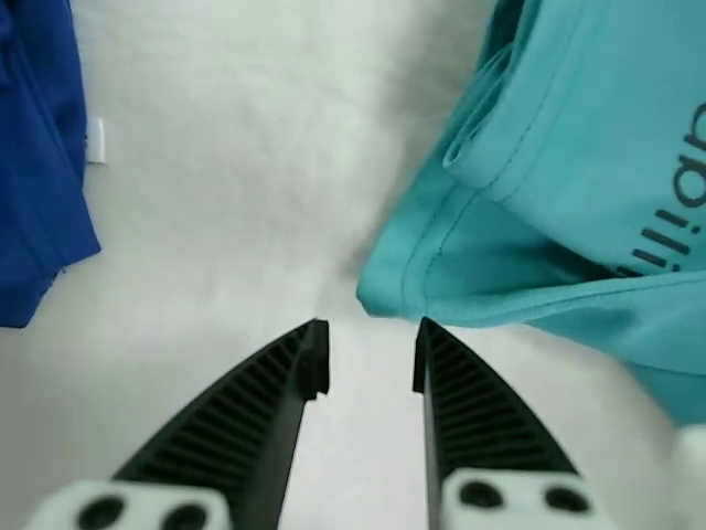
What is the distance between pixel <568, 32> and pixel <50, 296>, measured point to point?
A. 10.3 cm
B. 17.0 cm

B

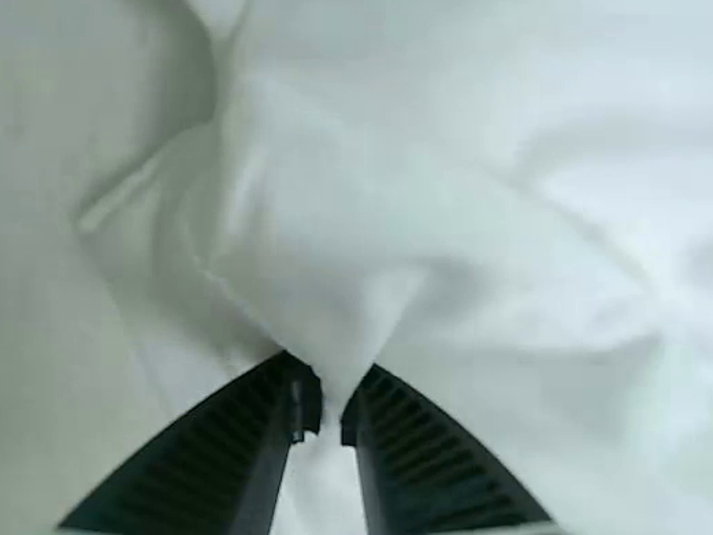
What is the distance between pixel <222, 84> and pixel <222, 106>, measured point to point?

0.4 cm

